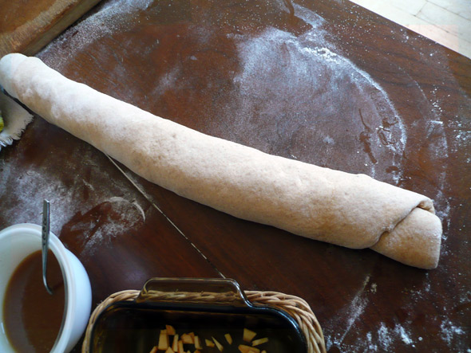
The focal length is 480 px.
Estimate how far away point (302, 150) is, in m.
0.705
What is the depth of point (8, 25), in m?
0.813
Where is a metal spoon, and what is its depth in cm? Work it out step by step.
Position in the image: (45, 243)
Edge pixels: (45, 199), (48, 292)
Size in the image = √((48 - 45)² + (292 - 199)²) = 93 px
Physical size ≈ 11.5 cm
Depth = focal length · physical size / size in the image = 480 · 11.5 / 93 = 59.4 cm
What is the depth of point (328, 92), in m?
0.731
